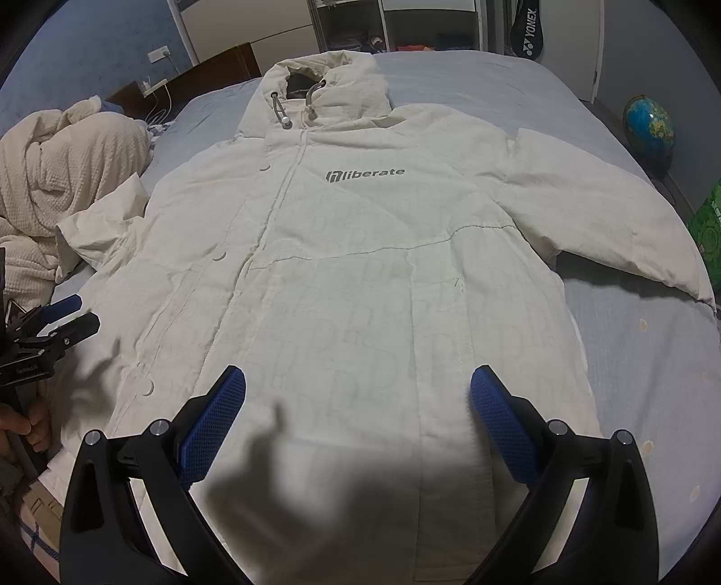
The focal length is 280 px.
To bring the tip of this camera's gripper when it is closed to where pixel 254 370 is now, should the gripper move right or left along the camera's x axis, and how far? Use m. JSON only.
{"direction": "left", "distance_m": 0.068}

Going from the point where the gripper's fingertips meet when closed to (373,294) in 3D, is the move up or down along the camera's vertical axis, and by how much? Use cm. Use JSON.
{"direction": "up", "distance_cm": 3.5}

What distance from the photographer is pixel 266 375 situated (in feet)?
0.518

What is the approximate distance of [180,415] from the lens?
0.069 m

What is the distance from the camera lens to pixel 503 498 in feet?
0.298

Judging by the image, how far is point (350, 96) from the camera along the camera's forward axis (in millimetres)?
322

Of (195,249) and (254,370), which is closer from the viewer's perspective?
(254,370)

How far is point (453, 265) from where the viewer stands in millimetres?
182

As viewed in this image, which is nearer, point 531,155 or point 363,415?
point 363,415

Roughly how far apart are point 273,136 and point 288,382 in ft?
1.147

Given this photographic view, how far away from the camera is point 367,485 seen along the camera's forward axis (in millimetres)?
110

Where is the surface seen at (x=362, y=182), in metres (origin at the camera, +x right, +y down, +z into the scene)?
(0.002, -0.108, 0.259)

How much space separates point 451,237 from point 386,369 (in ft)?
0.354

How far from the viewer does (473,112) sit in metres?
0.368

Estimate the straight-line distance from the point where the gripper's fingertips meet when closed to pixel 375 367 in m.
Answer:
0.022

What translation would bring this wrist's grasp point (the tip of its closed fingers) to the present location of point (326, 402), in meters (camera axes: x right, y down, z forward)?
(-0.019, 0.023, 0.012)

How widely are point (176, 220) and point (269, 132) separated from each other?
187mm

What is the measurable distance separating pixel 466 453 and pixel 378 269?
132 mm

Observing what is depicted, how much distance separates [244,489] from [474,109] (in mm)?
563

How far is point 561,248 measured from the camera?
6.49 inches

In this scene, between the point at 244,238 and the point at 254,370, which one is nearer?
the point at 254,370

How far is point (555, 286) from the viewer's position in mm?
158

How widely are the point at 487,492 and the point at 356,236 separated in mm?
197

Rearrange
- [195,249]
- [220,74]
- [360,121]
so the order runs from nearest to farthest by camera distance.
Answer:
1. [195,249]
2. [360,121]
3. [220,74]

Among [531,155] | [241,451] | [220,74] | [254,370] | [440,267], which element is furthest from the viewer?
[220,74]

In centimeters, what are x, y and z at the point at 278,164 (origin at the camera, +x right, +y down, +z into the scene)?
(-10.4, -16.3, 31.8)

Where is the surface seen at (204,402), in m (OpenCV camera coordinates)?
(-0.053, 0.038, 0.078)
